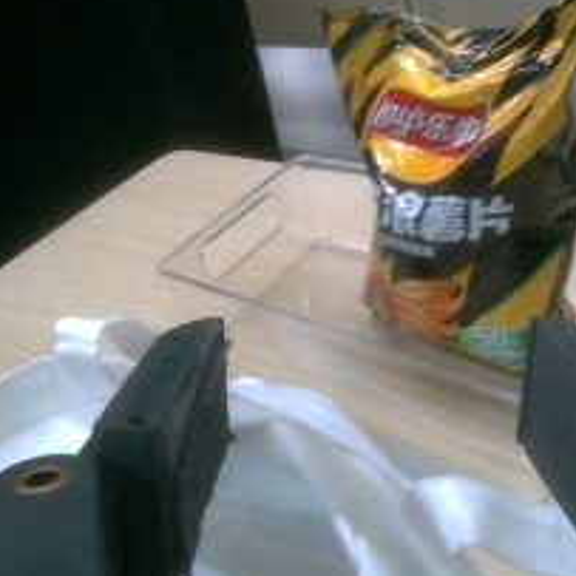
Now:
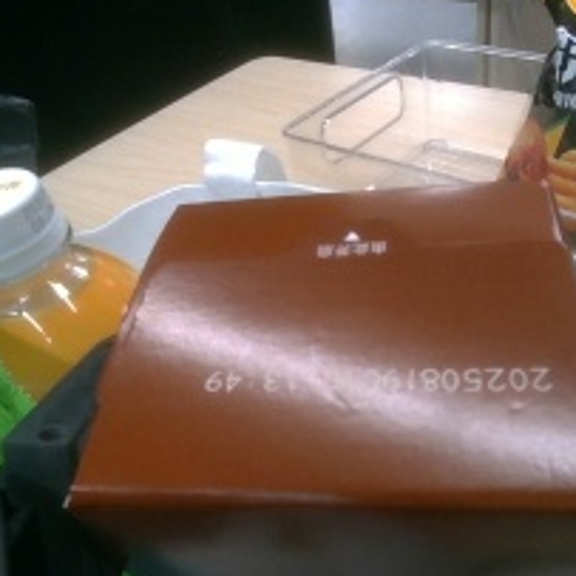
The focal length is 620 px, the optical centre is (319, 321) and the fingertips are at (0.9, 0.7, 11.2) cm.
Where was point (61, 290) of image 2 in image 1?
out of view
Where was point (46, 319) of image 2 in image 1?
out of view
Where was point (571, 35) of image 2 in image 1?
[383, 187]
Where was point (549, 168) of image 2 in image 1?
[390, 293]
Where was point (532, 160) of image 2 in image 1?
[379, 282]
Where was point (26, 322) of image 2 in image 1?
out of view
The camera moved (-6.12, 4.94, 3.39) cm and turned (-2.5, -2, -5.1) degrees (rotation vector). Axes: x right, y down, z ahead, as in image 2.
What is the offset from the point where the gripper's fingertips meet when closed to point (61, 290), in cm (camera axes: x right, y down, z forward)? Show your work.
In image 1: out of view, so can't triangulate
Depth ≈ 16.6 cm
Right of the camera = (x − centre x) × depth ÷ focal length = (61 − 319) × 16.6 ÷ 620 = -6.9 cm
Down from the camera = (y − centre y) × depth ÷ focal length = (290 − 321) × 16.6 ÷ 620 = -0.8 cm
Offset = (right, down, depth) − fingertips = (-6.9, -0.8, 16.6) − (0.9, 0.7, 11.2) = (-7.8, -1.5, 5.4) cm
Is that point where the fingertips would close? no
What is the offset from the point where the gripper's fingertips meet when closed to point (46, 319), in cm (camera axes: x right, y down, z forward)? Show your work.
In image 1: out of view, so can't triangulate
Depth ≈ 16.4 cm
Right of the camera = (x − centre x) × depth ÷ focal length = (46 − 319) × 16.4 ÷ 620 = -7.2 cm
Down from the camera = (y − centre y) × depth ÷ focal length = (319 − 321) × 16.4 ÷ 620 = -0.1 cm
Offset = (right, down, depth) − fingertips = (-7.2, -0.1, 16.4) − (0.9, 0.7, 11.2) = (-8.1, -0.8, 5.2) cm
Is that point where the fingertips would close? no
